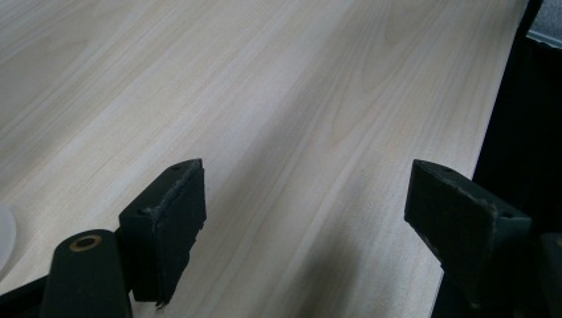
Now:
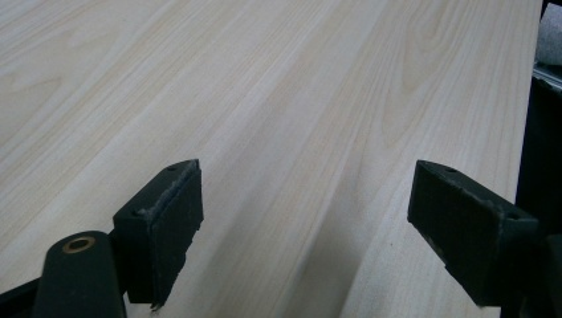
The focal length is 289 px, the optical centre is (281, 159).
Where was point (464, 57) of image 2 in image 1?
[448, 15]
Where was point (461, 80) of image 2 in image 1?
[443, 35]
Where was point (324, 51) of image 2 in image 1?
[313, 13]
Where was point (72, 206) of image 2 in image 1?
[94, 137]
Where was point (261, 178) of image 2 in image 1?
[250, 117]
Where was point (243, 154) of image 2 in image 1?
[235, 98]
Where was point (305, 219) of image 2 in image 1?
[286, 150]
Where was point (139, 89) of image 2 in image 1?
[150, 47]
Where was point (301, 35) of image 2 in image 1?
[293, 0]
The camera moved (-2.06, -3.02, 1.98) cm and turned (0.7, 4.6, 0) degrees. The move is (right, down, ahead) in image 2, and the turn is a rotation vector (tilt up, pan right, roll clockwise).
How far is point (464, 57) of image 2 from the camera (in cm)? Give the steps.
Same point in image 1: (448, 15)
Lens distortion: small
Without the rotation = (448, 15) rotated by (-0.7, -4.6, 0) degrees = (418, 25)
Parallax in x = 418 - 464 = -46 px
Pixels from centre = 418 - 281 = 137 px
Depth = (focal length · move right - pixels from centre · move ahead) / parallax = (289 · (-2.06) - 137 · 1.98) / (-46) = (-595.34 - 271.26) / (-46) = -866.6 / (-46) = 18.8 cm
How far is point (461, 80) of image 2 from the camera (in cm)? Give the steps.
Same point in image 1: (443, 35)
Lens distortion: small
Without the rotation = (443, 35) rotated by (-0.7, -4.6, 0) degrees = (413, 44)
Parallax in x = 413 - 461 = -48 px
Pixels from centre = 413 - 281 = 132 px
Depth = (focal length · move right - pixels from centre · move ahead) / parallax = (289 · (-2.06) - 132 · 1.98) / (-48) = (-595.34 - 261.36) / (-48) = -856.7 / (-48) = 17.8 cm
